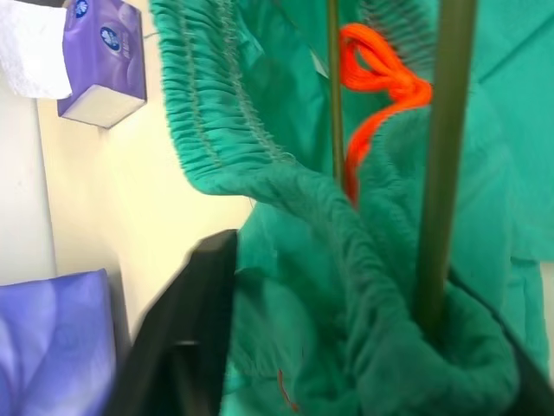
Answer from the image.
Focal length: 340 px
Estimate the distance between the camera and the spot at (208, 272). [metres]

0.073

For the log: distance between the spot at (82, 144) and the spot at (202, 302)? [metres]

0.487

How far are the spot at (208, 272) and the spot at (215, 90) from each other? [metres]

0.070

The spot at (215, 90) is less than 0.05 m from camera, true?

no

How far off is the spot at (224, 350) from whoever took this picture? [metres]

0.074

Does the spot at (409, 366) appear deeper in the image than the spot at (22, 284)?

no

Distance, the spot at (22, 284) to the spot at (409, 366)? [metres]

0.382

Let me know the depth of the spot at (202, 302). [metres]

0.067

